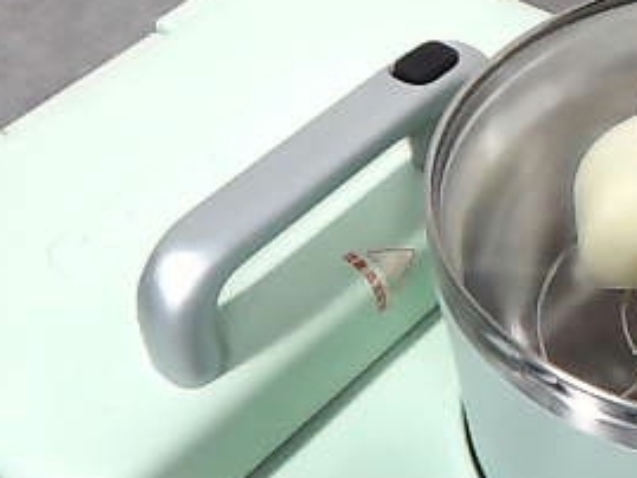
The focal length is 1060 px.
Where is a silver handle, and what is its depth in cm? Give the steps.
Position in the image: (399, 102)
Edges: (150, 353), (409, 52)
Span in the image = sqrt((409 - 150)**2 + (353 - 52)**2) = 397 px
Actual span ~ 12.2 cm
Distance = focal length * actual span / span in the image = 1060 * 12.2 / 397 = 32.6 cm
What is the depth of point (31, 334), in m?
0.328
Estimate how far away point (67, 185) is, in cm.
37.0
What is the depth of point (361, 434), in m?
0.334
